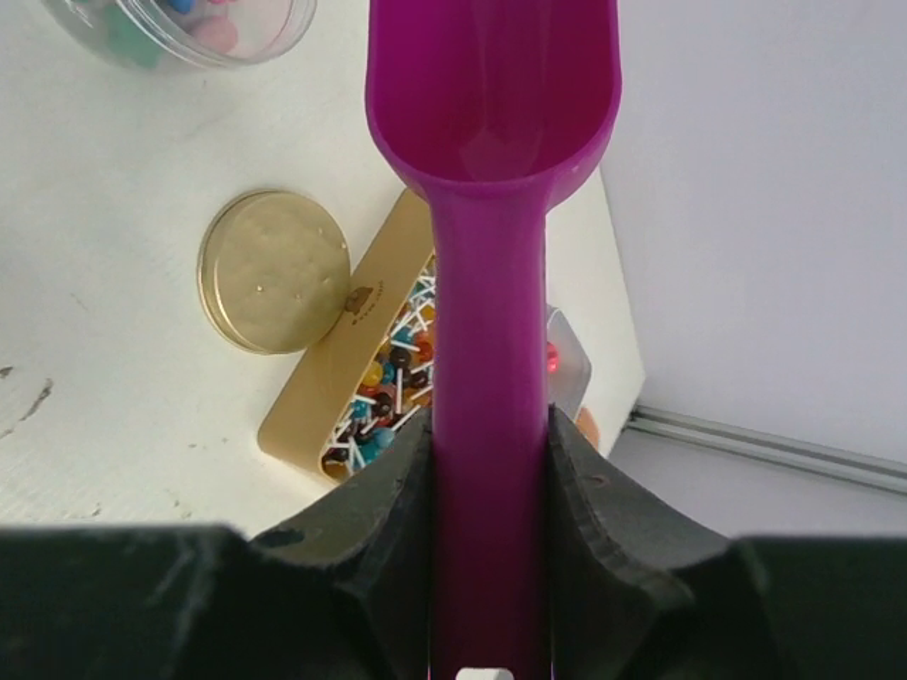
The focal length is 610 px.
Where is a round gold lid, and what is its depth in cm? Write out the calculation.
Location: (277, 271)
Edges: (274, 190), (274, 353)
Span in the image = 353 - 190 = 163 px
Physical span ≈ 8.2 cm
Distance = focal length × physical span / span in the image = 610 × 8.2 / 163 = 30.7 cm
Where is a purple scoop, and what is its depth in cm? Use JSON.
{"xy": [491, 99], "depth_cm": 14.5}
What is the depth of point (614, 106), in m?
0.130
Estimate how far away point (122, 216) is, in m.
0.257
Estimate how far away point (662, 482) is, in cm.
77.6
